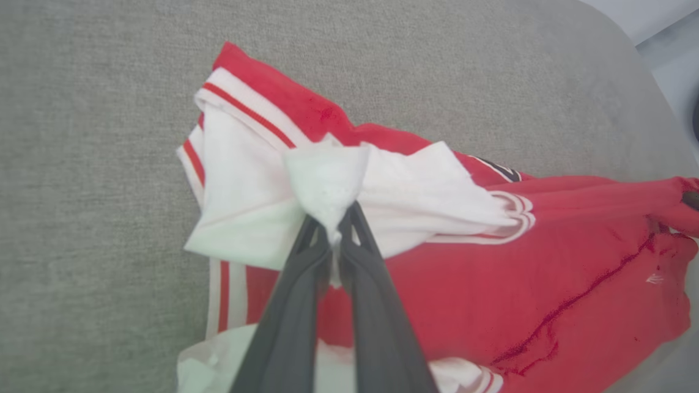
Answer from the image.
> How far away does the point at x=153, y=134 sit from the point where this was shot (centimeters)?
13.8 cm
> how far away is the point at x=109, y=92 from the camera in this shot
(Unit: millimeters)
136 mm
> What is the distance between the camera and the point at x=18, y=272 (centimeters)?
10.6 cm
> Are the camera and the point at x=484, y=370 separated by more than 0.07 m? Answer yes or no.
Yes
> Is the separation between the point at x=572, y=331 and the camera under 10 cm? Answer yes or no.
No
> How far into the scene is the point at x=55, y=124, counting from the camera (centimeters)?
12.4 cm
